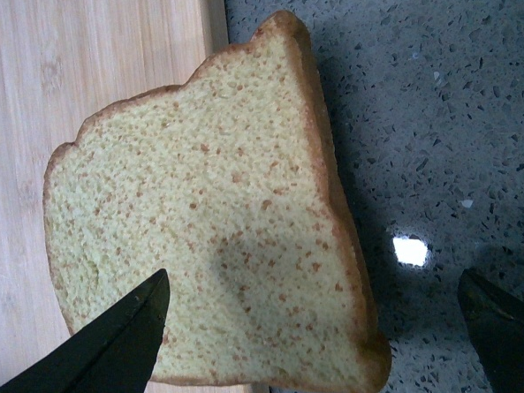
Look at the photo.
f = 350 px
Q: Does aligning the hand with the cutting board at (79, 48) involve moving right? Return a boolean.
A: false
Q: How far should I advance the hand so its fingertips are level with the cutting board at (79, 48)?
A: 103 mm
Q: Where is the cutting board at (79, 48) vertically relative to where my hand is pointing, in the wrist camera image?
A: 49 mm up
